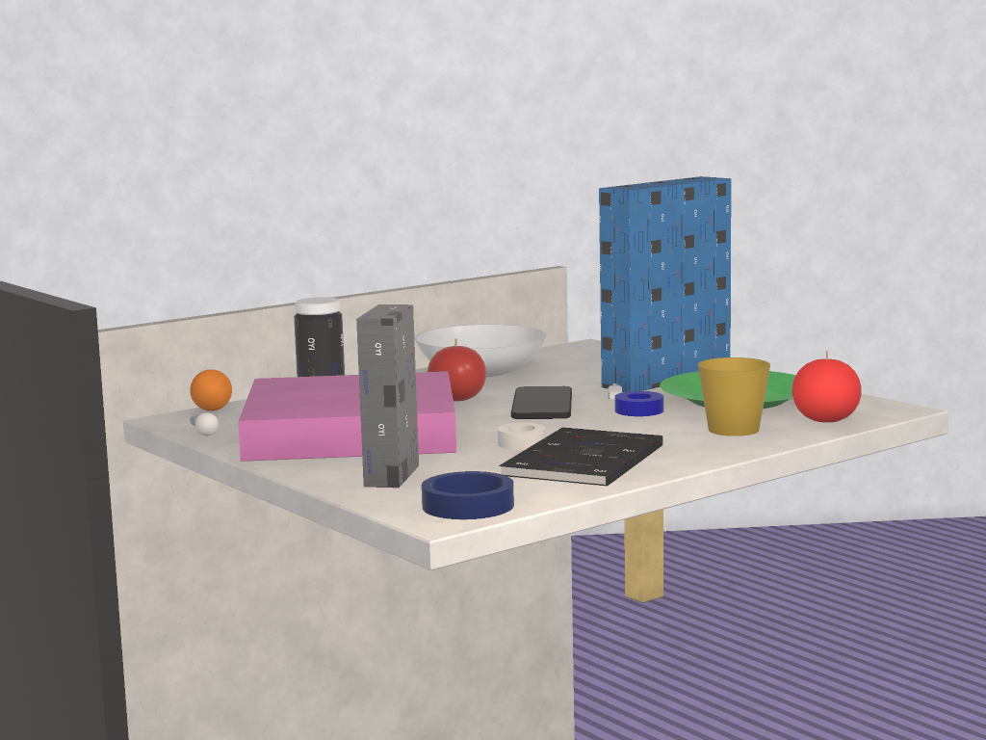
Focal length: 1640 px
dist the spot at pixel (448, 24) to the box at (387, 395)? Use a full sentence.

Taking depth into account, the spot at pixel (448, 24) and the box at (387, 395) are 2.65 m apart.

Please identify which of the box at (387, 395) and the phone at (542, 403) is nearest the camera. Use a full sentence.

Between the phone at (542, 403) and the box at (387, 395), the nearer to the camera turns out to be the box.

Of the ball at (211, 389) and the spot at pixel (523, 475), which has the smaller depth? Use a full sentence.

Of the ball at (211, 389) and the spot at pixel (523, 475), the shallower in depth is the spot at pixel (523, 475).

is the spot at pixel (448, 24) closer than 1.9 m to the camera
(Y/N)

N

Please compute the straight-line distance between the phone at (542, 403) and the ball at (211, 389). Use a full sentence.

The straight-line distance between the phone at (542, 403) and the ball at (211, 389) is 0.43 m.

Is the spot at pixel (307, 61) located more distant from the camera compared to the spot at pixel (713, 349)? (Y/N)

Y

